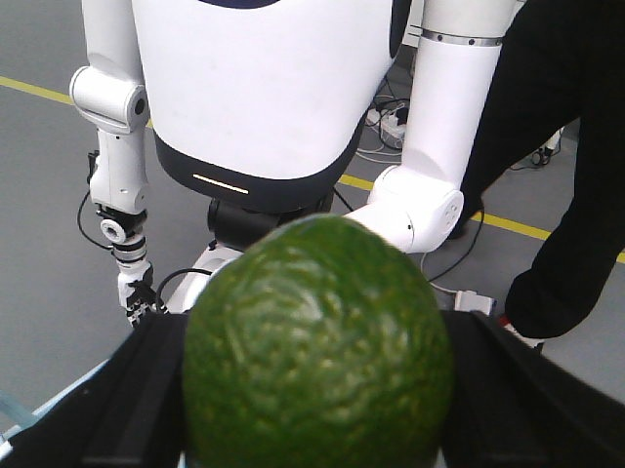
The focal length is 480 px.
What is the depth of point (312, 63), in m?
0.490
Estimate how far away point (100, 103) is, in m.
0.719
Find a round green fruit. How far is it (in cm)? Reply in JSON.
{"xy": [317, 366], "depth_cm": 7.8}
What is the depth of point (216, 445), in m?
0.085
